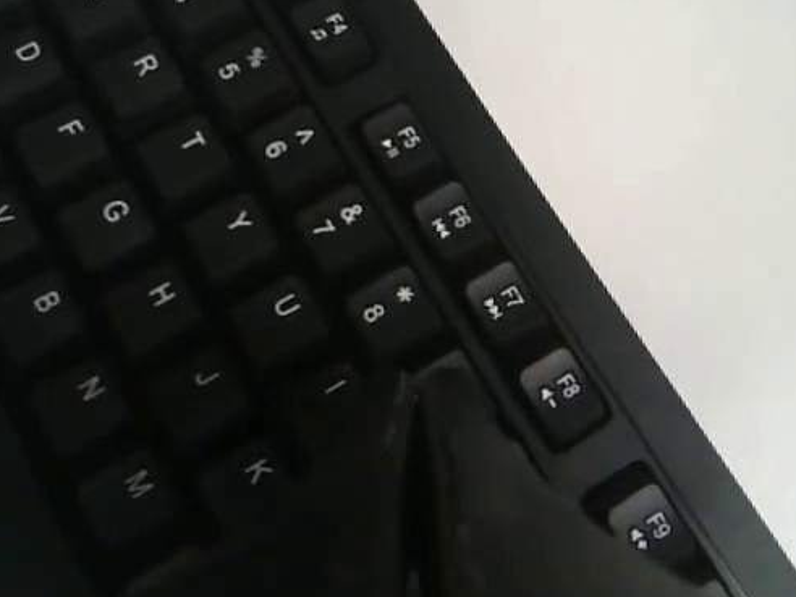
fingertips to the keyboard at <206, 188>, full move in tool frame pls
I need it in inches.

1.6 in to the left, then 1.1 in up, then 2.0 in forward

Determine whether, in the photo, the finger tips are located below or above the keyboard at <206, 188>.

below

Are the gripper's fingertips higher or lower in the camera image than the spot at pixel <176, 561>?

higher

